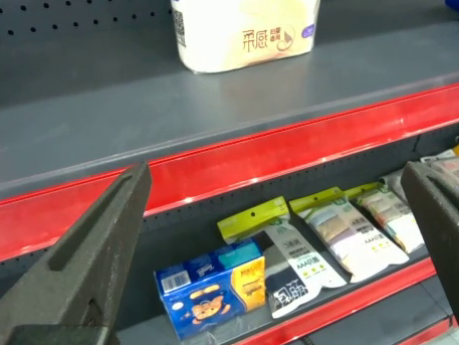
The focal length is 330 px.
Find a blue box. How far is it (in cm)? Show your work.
Pixel: (210, 287)
Endpoints: (164, 306), (265, 270)
Apparent size = sqrt((265 - 164)^2 + (306 - 270)^2) = 107 px
True size ≈ 16.0 cm
Distance from the camera = focal length * true size / apparent size = 330 * 16.0 / 107 = 49.3 cm
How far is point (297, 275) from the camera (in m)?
0.593
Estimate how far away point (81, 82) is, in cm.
33.8
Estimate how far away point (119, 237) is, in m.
0.095
